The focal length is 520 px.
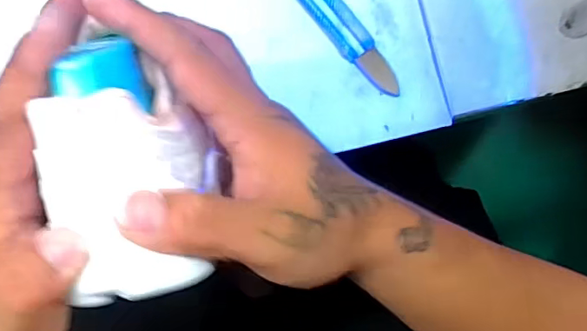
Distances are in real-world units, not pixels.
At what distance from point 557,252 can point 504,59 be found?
2.888 ft

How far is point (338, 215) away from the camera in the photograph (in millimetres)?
233

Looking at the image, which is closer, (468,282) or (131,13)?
(131,13)

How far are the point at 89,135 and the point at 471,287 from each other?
0.188 m

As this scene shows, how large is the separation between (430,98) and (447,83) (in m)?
0.023

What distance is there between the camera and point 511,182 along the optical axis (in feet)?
4.048

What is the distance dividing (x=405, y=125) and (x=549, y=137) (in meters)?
0.952

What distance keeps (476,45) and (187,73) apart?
288 mm

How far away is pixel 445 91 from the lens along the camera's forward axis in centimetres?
43.4

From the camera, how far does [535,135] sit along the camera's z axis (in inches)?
48.95

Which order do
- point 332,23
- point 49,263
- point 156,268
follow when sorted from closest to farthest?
1. point 49,263
2. point 156,268
3. point 332,23

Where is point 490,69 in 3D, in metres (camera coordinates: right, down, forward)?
(0.156, -0.075, 0.432)

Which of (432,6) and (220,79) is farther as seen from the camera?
(432,6)

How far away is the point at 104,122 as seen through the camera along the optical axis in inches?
7.72

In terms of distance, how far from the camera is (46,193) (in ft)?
0.674

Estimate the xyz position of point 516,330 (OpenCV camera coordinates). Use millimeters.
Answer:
(117, 88, 278)

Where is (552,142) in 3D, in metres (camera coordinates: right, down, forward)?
(0.584, -0.048, 1.222)

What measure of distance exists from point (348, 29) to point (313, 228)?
0.761 feet

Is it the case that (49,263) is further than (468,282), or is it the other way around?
(468,282)

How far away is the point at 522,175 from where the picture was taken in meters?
1.235

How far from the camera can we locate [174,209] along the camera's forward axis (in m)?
0.190

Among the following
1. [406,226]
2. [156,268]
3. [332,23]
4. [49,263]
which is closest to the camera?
[49,263]

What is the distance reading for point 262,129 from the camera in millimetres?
225
